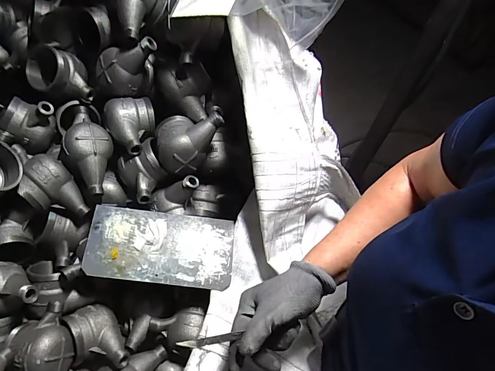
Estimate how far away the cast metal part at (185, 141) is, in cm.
58.6
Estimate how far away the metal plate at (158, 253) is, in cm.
56.1
